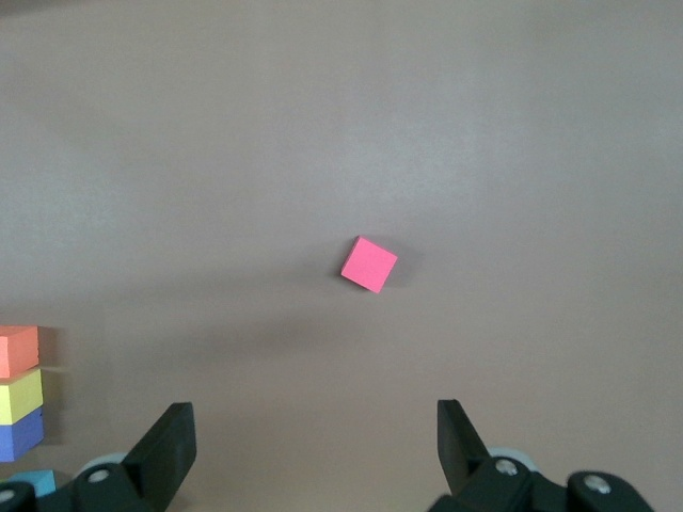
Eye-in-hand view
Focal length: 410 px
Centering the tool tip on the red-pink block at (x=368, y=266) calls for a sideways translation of 49 mm right.
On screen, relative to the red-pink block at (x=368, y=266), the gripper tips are lower.
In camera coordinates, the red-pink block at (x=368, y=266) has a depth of 582 mm.
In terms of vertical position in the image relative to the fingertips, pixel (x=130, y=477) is further down.
